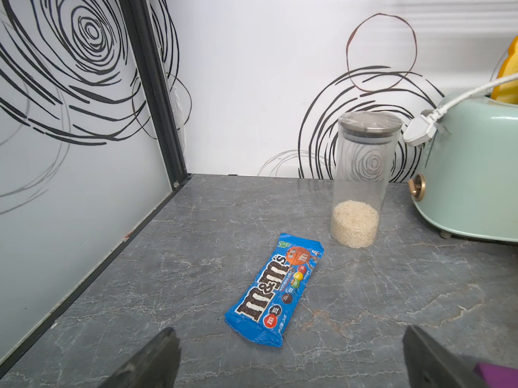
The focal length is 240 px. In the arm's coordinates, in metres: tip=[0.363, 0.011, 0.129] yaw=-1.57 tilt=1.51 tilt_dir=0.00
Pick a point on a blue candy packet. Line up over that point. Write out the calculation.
Blue candy packet: at (260, 315)
Where the gripper would land: below the picture
Gap right in the picture ≈ -0.027 m
Gap up in the picture ≈ 0.087 m
Picture right, in the arm's axes = (cos(yaw), sin(yaw)) = (cos(-1.57), sin(-1.57)) = (0.001, -1.000)
Picture up, in the arm's axes = (-sin(yaw), cos(yaw)) = (1.000, 0.001)
Move = gap right * picture right + gap up * picture up = -0.027 * (0.001, -1.000) + 0.087 * (1.000, 0.001) = (0.087, 0.027) m
New position = tip + move = (0.363, 0.011) + (0.087, 0.027) = (0.450, 0.038) m
Distance to move = sqrt(0.087^2 + 0.027^2) = 0.091 m
Lined up to begin with (within 0.02 m)? 0.091 >= 0.02, so no
